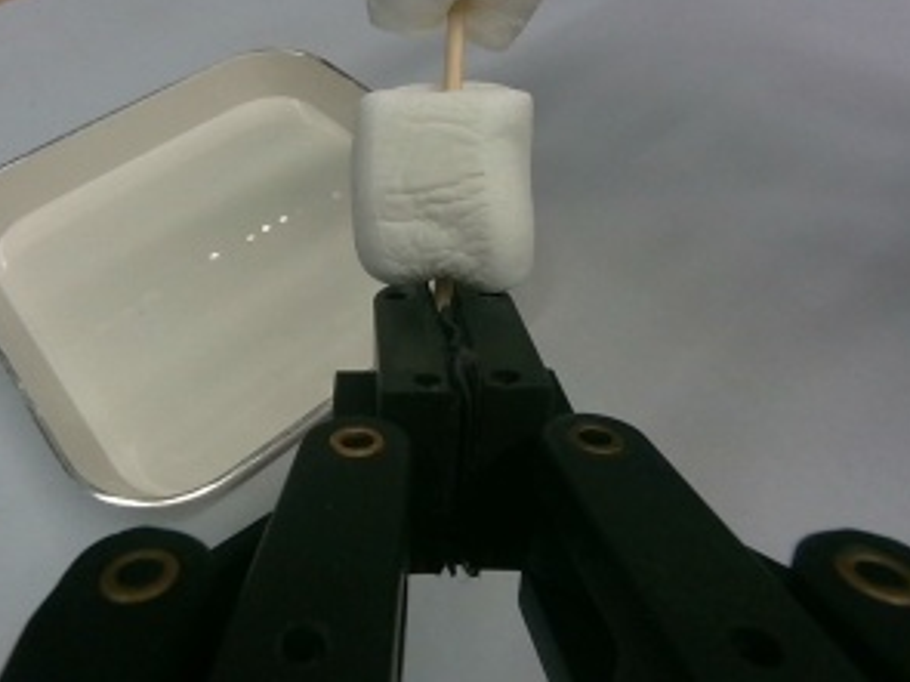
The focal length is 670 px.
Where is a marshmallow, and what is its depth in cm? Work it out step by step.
Pixel: (442, 140)
Edge pixels: (442, 94), (442, 276)
Apparent size = 276 - 94 = 182 px
True size ≈ 2.8 cm
Distance = focal length × true size / apparent size = 670 × 2.8 / 182 = 10.3 cm
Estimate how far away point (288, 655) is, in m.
0.049
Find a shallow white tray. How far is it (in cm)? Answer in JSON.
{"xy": [149, 251], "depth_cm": 23.0}
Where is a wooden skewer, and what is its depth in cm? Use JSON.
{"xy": [442, 288], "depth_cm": 10.6}
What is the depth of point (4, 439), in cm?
19.1
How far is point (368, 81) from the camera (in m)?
0.282
